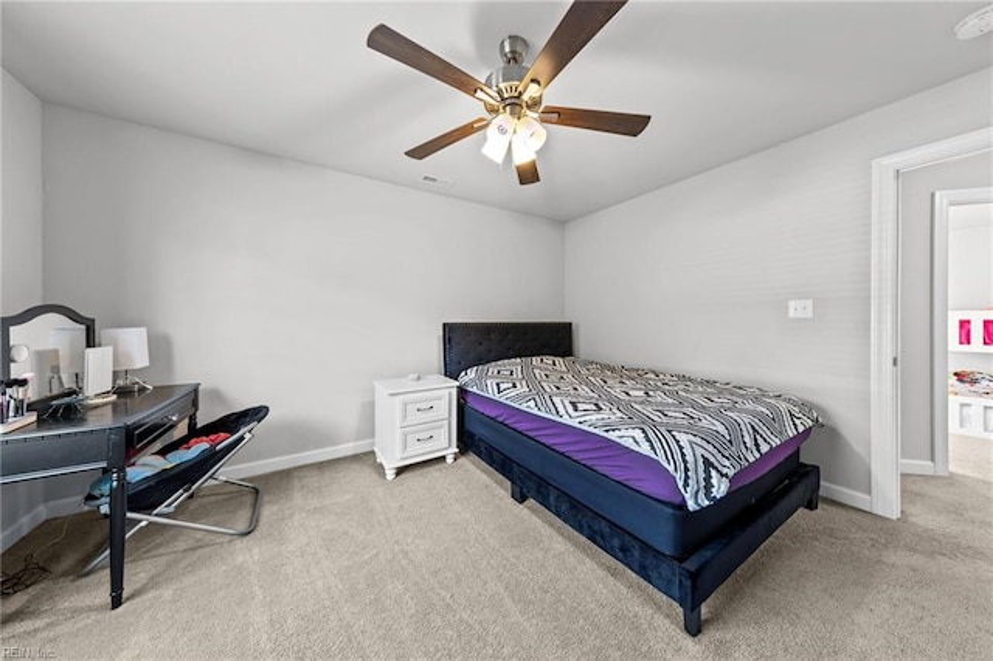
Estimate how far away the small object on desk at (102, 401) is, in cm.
179.1
